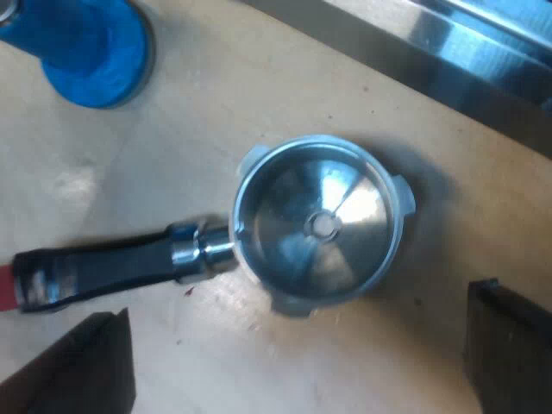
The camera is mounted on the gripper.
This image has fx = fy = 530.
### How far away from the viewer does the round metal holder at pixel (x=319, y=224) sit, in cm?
It's roughly 20.4 cm from the lens.

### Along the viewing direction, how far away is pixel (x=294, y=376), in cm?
Approximately 22.3 cm.

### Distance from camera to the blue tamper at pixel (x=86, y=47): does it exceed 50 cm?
no

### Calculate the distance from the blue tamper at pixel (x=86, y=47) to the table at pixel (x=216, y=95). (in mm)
~54 mm

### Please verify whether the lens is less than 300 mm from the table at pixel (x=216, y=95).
yes

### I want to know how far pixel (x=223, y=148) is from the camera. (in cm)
Approximately 23.0 cm.

